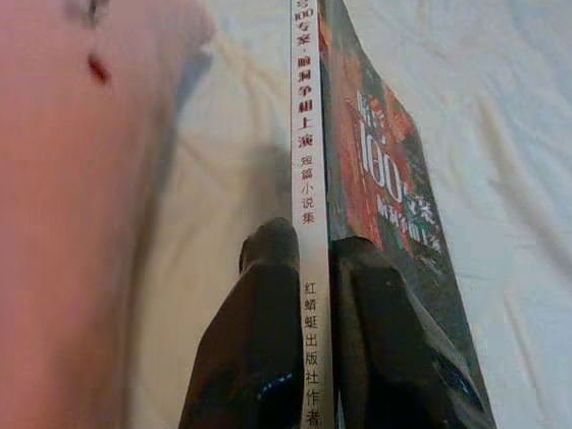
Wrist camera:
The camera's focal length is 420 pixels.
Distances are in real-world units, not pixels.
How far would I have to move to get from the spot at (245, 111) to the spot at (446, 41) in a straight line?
22.8cm
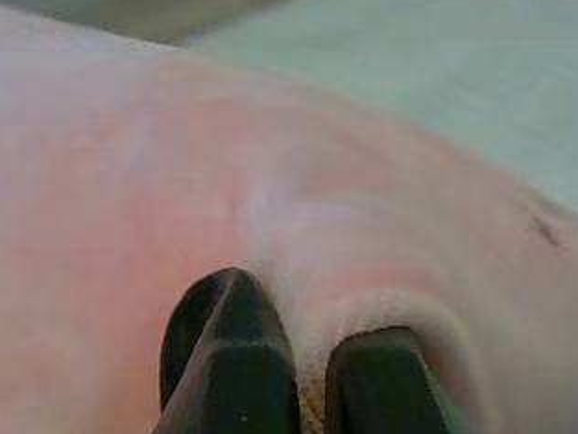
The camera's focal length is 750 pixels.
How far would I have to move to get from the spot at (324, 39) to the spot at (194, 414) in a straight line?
79.1cm
